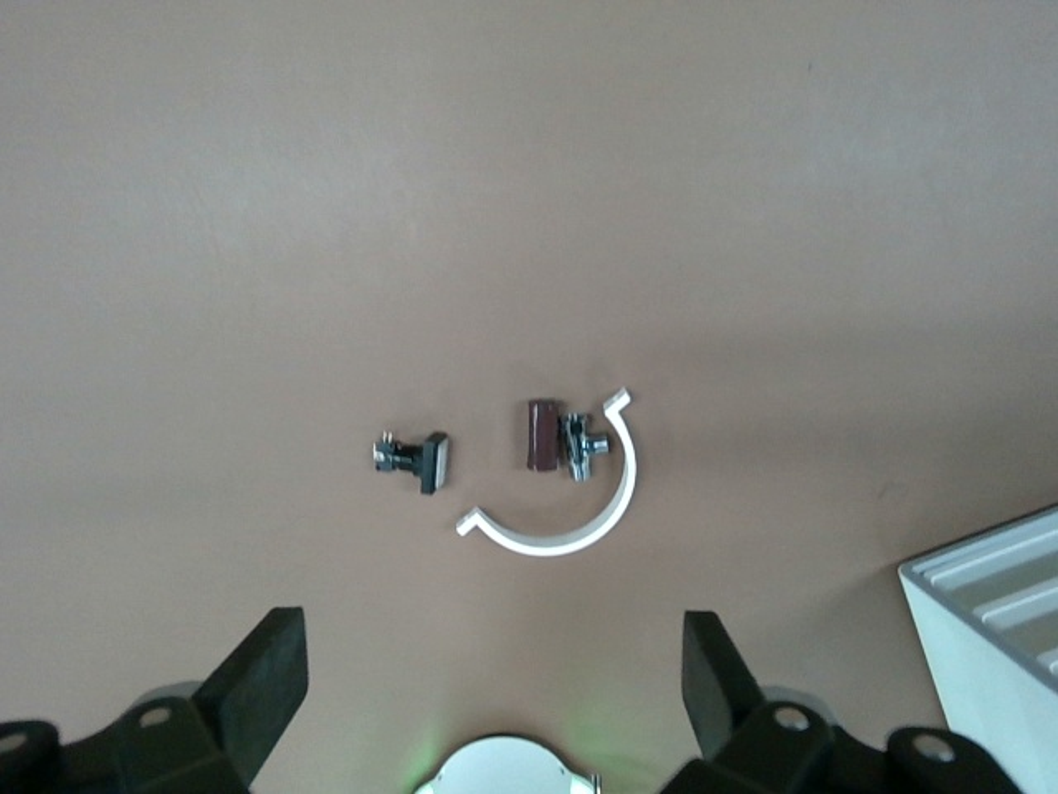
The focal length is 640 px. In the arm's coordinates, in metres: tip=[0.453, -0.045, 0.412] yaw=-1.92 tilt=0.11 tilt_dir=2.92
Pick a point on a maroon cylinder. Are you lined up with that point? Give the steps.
Maroon cylinder: at (541, 409)
Spot straight below the gripper: (516, 384)
Offset right in the picture ≈ 0.021 m
Offset up in the picture ≈ -0.019 m
Picture right, in the arm's axes = (cos(yaw), sin(yaw)) = (cos(-1.92), sin(-1.92)) = (-0.342, -0.940)
Picture up, in the arm's axes = (-sin(yaw), cos(yaw)) = (0.940, -0.342)
Move = offset right × picture right + offset up × picture up = 0.021 × (-0.342, -0.940) + (-0.019) × (0.940, -0.342) = (-0.025, -0.013) m
Target = tip + move = (0.453, -0.045) + (-0.025, -0.013) = (0.428, -0.058) m
Length of the move = √((-0.025)² + (-0.013)²) = 0.028 m
Lined up (within 0.02 m)? 0.028 ≥ 0.02, so no
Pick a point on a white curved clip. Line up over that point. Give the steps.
White curved clip: at (526, 545)
Spot straight below the gripper: (516, 384)
Offset right in the picture ≈ 0.005 m
Offset up in the picture ≈ -0.148 m
Picture right, in the arm's axes = (cos(yaw), sin(yaw)) = (cos(-1.92), sin(-1.92)) = (-0.342, -0.940)
Picture up, in the arm's axes = (-sin(yaw), cos(yaw)) = (0.940, -0.342)
Move = offset right × picture right + offset up × picture up = 0.005 × (-0.342, -0.940) + (-0.148) × (0.940, -0.342) = (-0.141, 0.046) m
Target = tip + move = (0.453, -0.045) + (-0.141, 0.046) = (0.312, 0.001) m
Length of the move = √((-0.141)² + 0.046²) = 0.148 m
Already lined up (within 0.02 m)? 0.148 ≥ 0.02, so no
